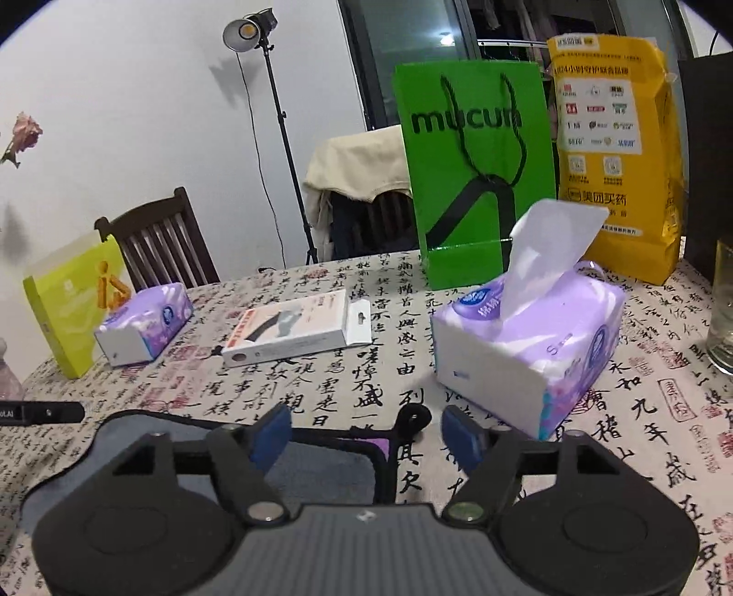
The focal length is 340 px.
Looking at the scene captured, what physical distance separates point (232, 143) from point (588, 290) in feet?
5.24

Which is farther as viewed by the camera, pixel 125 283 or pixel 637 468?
pixel 125 283

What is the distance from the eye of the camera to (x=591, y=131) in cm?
28.0

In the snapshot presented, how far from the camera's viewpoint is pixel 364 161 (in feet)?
3.62

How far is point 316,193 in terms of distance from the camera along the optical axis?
3.704 feet

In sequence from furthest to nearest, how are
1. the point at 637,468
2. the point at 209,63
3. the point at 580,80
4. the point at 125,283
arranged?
the point at 209,63 → the point at 125,283 → the point at 580,80 → the point at 637,468

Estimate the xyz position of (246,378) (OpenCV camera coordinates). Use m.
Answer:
(-0.118, 0.047, 0.314)

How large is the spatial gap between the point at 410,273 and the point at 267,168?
1.32 metres

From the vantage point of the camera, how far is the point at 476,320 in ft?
0.68

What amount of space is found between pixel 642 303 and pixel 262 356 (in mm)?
413

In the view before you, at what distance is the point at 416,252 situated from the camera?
1.757 ft

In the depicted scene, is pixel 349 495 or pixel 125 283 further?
pixel 125 283

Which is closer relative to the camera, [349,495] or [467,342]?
[349,495]

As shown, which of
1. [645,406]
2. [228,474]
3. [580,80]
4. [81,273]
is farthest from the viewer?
[81,273]

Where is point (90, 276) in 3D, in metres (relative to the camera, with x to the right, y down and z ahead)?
(-0.462, -0.089, 0.422)

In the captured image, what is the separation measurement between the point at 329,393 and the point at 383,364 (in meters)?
0.05

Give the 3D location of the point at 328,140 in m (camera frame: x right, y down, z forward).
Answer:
(-0.145, -0.689, 1.102)

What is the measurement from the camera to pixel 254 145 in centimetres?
143.9

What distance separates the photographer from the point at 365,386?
275 millimetres

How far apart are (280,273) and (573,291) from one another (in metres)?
0.48

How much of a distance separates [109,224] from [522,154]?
0.95 m

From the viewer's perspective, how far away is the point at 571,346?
0.17 meters

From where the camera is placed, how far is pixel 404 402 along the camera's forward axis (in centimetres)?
24.9
